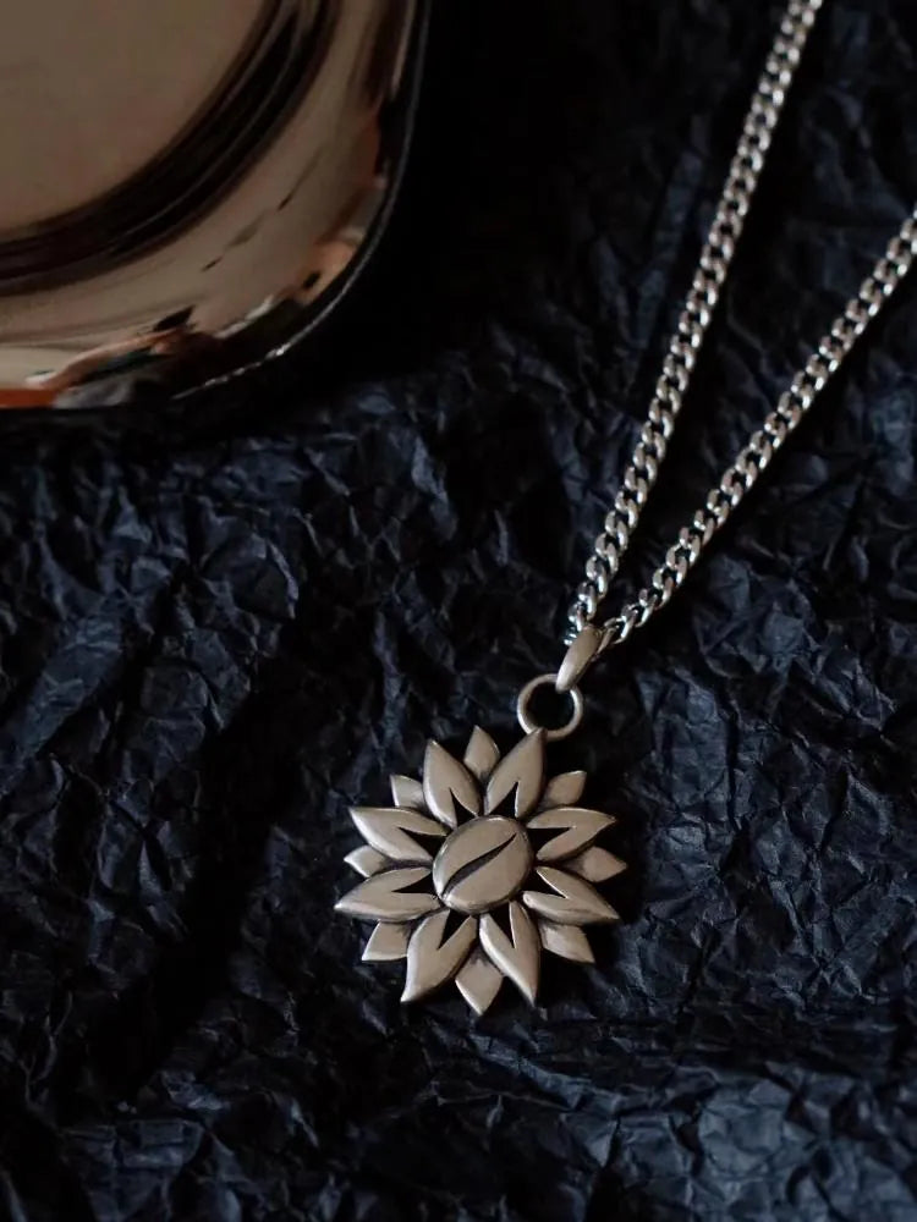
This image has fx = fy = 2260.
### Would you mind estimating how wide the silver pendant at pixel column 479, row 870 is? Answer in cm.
2.4 centimetres

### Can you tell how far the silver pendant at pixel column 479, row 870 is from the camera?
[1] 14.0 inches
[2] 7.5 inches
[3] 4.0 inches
2

